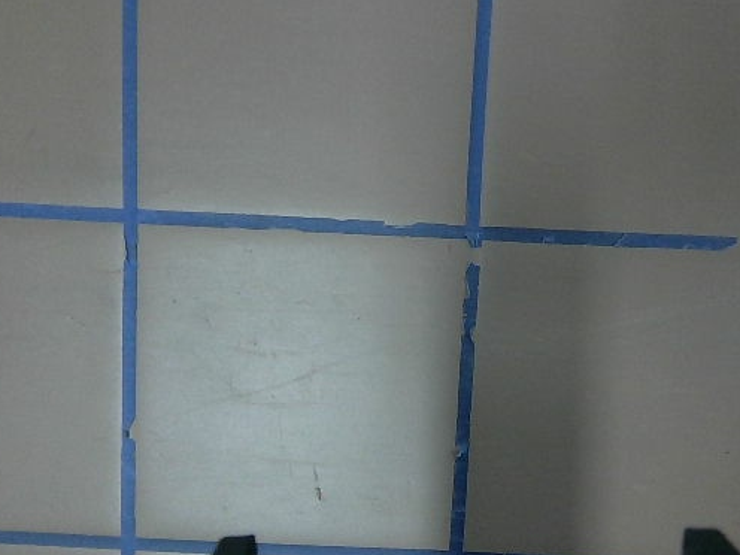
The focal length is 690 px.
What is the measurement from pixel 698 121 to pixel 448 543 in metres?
0.352

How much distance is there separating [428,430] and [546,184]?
0.195m

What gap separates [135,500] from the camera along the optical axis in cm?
51.3

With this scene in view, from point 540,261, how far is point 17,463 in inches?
16.01

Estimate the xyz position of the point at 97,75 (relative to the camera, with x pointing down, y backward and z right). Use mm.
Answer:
(-139, -493, -187)

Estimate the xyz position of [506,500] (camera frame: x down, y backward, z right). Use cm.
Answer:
(16.4, -49.9, 10.0)

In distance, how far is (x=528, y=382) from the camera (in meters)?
0.492

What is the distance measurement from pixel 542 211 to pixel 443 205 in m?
0.070

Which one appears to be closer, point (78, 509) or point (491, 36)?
point (491, 36)

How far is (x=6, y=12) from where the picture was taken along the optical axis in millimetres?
494

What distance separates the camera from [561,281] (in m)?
0.486

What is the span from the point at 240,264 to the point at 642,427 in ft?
1.024

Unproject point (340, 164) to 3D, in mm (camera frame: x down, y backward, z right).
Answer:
(-79, -489, -20)

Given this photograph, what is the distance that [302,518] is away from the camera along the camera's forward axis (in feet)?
1.665

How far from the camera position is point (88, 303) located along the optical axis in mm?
505

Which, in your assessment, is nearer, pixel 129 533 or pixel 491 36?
pixel 491 36

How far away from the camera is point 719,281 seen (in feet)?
1.573

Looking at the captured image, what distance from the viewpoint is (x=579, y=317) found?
1.597ft

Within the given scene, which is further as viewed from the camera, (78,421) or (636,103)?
(78,421)

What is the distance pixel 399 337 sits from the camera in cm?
49.5

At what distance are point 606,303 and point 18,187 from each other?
1.386 ft
